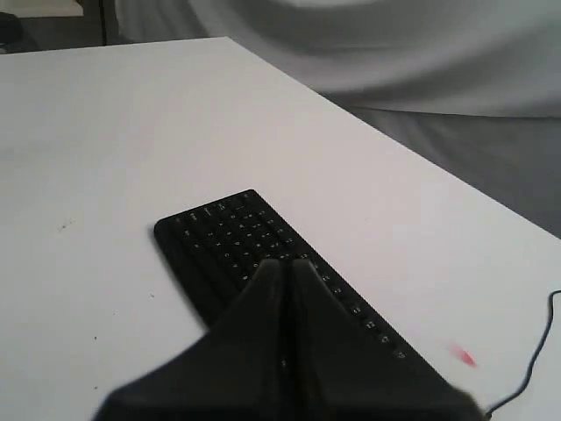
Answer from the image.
the surface at (x=204, y=39) observed depth (mm) ... 1095
measured distance the surface at (x=461, y=105) to the surface at (x=474, y=67) (mm) ... 97
the surface at (x=28, y=133) depth (from camera) (mm) ... 648
the surface at (x=141, y=130) vs the surface at (x=450, y=377) closest ... surface at (x=450, y=377)
depth order the surface at (x=495, y=253) vs the surface at (x=461, y=105) - farther ... surface at (x=461, y=105)
estimated depth of the surface at (x=474, y=67) (mm) ... 1012
est. distance the surface at (x=141, y=130) to the surface at (x=204, y=39) (mm) ... 492
